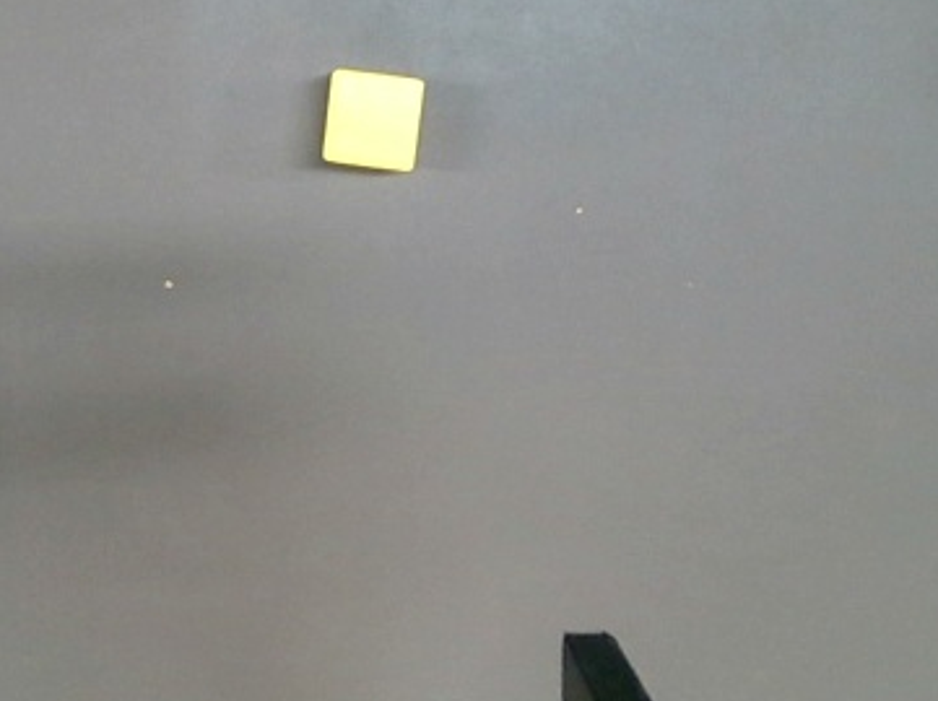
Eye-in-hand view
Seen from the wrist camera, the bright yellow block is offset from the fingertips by 0.034 metres right.
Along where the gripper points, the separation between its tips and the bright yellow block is 0.391 metres.
